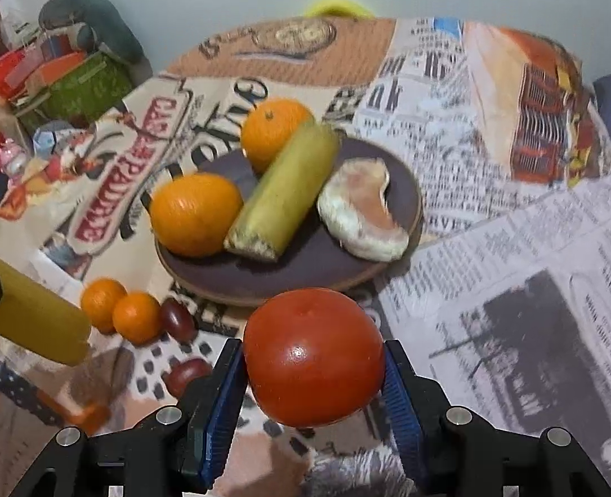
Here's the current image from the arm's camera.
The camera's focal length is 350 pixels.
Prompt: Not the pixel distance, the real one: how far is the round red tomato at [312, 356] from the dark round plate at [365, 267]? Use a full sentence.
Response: The direct distance between the round red tomato at [312, 356] and the dark round plate at [365, 267] works out to 107 mm.

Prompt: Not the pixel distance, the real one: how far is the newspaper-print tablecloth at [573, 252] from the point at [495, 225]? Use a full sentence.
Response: The direct distance between the newspaper-print tablecloth at [573, 252] and the point at [495, 225] works out to 62 mm.

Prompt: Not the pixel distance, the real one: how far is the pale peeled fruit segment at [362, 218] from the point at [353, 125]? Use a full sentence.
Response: The direct distance between the pale peeled fruit segment at [362, 218] and the point at [353, 125] works out to 162 mm.

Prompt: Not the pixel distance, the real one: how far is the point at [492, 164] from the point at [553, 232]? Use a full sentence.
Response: The direct distance between the point at [492, 164] and the point at [553, 232] works out to 83 mm.

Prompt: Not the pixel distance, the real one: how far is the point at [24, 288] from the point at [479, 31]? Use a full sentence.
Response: The direct distance between the point at [24, 288] and the point at [479, 31] works out to 575 mm.

